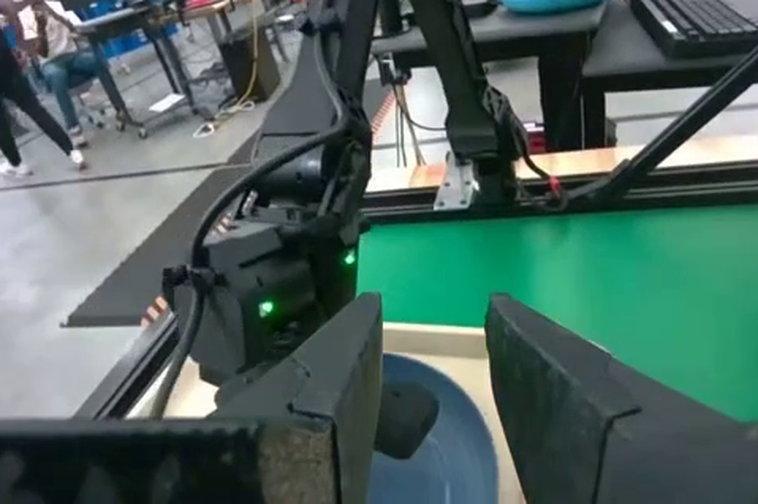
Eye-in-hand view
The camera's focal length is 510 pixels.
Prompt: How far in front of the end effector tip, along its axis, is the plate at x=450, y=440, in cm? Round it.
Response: 22 cm

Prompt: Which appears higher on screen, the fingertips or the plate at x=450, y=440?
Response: The fingertips

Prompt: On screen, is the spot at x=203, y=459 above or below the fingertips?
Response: Below

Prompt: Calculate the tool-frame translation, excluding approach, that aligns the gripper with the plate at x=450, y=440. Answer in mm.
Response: Right 38 mm, down 241 mm

